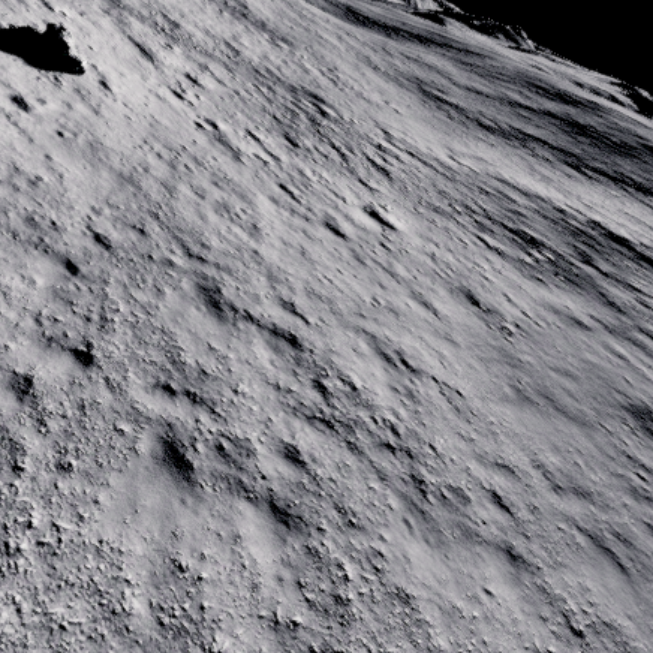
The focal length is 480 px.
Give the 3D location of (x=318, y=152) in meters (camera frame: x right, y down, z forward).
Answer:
(-0.40, -7.14, 20.82)

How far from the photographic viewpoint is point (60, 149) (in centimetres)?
1146

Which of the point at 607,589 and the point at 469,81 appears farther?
the point at 469,81

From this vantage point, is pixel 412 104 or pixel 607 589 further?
pixel 412 104

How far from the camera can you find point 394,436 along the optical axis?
30.0ft

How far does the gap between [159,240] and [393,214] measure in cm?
1056

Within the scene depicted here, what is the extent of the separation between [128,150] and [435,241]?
10.9 metres

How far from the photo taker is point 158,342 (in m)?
8.27

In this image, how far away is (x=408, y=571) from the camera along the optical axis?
6.96m

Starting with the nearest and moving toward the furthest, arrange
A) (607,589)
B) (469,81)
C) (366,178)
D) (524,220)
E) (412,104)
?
(607,589) < (366,178) < (524,220) < (412,104) < (469,81)

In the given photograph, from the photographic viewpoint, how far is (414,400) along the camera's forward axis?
1031 centimetres

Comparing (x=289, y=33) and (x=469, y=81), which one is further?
(x=469, y=81)

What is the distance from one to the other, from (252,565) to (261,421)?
2.51 meters

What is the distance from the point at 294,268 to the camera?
12461 mm

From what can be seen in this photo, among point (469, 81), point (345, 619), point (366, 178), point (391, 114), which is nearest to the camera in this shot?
point (345, 619)

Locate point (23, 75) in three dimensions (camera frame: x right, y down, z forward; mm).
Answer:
(-8171, -6666, 13261)

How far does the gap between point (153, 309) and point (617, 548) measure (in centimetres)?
1011

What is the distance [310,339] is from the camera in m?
10.4

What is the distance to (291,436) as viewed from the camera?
26.4 feet

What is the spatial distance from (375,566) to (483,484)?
335 centimetres

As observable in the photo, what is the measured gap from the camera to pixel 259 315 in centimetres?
1026

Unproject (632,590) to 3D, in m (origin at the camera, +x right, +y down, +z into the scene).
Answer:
(5.59, 4.85, 8.58)

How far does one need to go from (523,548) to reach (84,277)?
30.3 ft
